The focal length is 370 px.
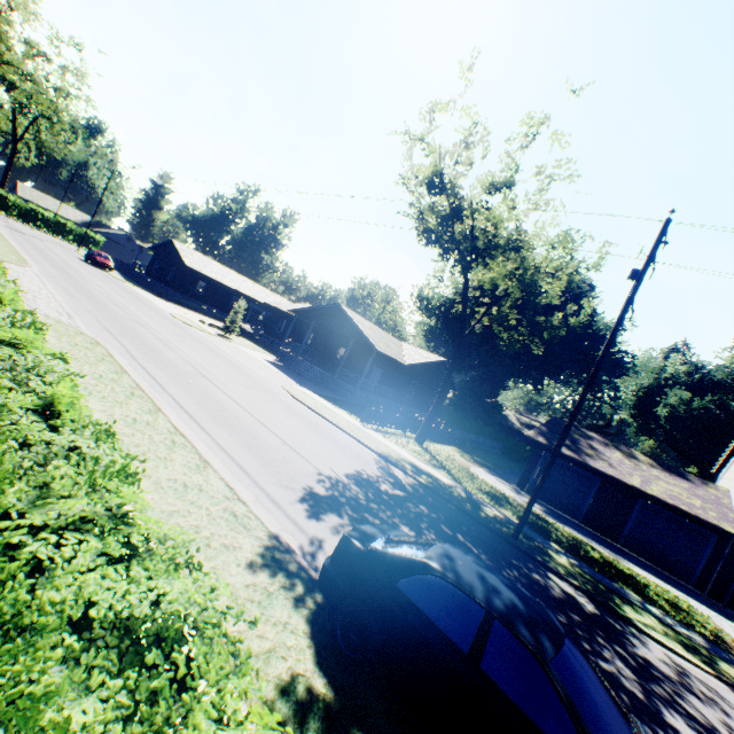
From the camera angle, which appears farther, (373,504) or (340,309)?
(340,309)

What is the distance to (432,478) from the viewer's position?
15.7 m

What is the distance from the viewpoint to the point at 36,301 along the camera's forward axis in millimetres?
14367

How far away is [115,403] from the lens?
28.0 ft

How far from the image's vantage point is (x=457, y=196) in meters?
23.0

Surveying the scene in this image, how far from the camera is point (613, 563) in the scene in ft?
51.9

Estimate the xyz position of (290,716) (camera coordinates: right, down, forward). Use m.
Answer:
(-0.73, 3.36, 3.53)

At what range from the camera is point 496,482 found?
2292cm

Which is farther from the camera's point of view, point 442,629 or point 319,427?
point 319,427

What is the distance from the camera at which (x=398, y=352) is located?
32.5 meters

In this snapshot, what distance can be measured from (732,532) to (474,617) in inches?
873

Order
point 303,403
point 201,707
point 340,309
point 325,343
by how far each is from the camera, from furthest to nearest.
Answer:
point 325,343 > point 340,309 > point 303,403 > point 201,707

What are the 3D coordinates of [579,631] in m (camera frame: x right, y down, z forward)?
(4.81, 5.98, 8.30)

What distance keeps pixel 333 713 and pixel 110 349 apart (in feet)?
43.5

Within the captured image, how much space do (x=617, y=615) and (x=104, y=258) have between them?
5100cm

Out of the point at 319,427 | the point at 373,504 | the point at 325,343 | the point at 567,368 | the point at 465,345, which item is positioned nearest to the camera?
the point at 373,504

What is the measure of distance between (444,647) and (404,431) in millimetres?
21526

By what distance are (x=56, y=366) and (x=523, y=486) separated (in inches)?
1018

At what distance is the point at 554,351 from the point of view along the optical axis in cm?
5231

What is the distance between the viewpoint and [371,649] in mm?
4391

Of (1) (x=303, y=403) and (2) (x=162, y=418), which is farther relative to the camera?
(1) (x=303, y=403)

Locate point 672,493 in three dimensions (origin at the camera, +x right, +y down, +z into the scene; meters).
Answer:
(17.03, 7.06, 20.45)

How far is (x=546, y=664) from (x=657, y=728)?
4978 mm
